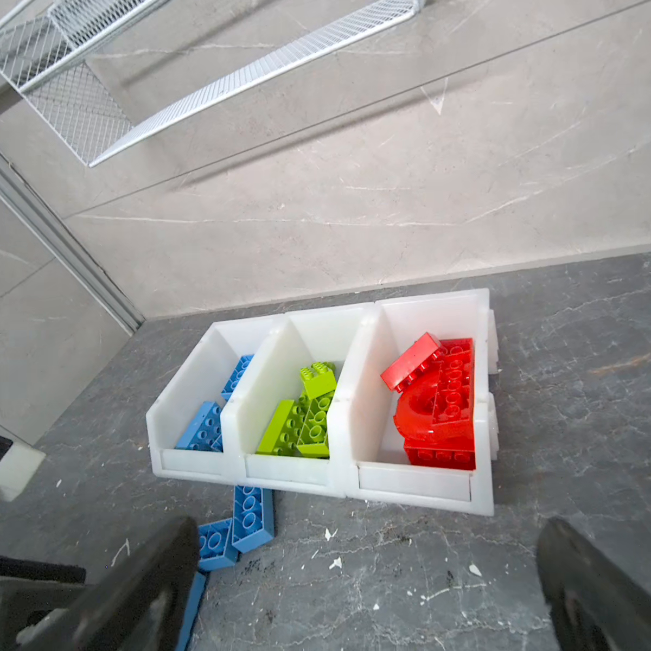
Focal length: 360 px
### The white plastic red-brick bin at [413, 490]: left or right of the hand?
right

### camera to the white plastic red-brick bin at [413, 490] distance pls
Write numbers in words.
twenty-eight centimetres

